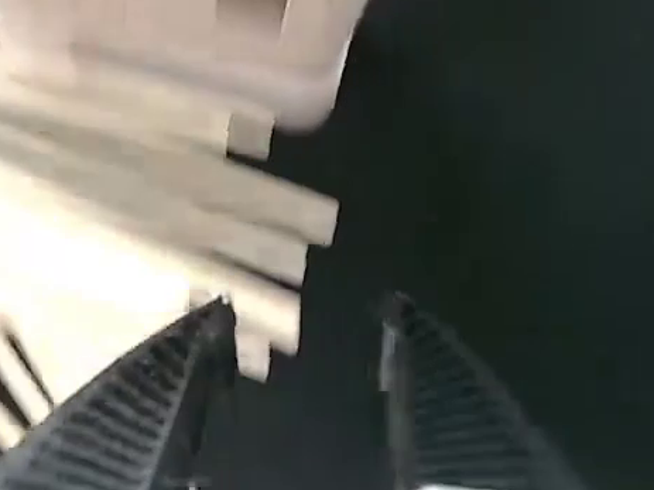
> Farther one, the point at 448,30 or the wooden chopsticks at 69,208? Format: JSON
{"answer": "point at 448,30"}
> Farther one, the point at 126,489 or the point at 530,267? Format: JSON
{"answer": "point at 530,267"}
> Give me the range from the camera to the point at 33,181. I need it in centimetres. Format: JSON
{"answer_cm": 22.6}
> Next, the distance between the point at 219,264 and the wooden chopsticks at 69,208. I need it in centimetres. Format: JSON
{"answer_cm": 5.8}
> What's the depth to the point at 294,136? I need it in centimetres. Format: JSON
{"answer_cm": 25.3}
